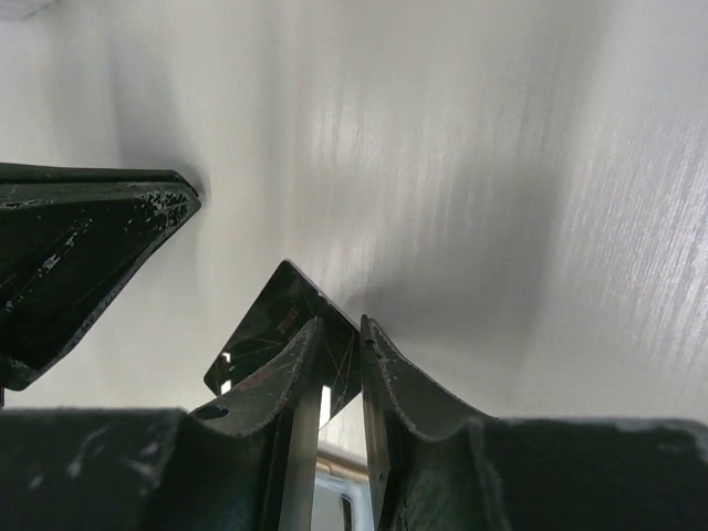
From the lens, the spot at [8, 202] is about 12 centimetres away.
From the lens, the spot at [553, 386] is about 13 centimetres away.
From the lens, the spot at [373, 395] is about 10 centimetres away.
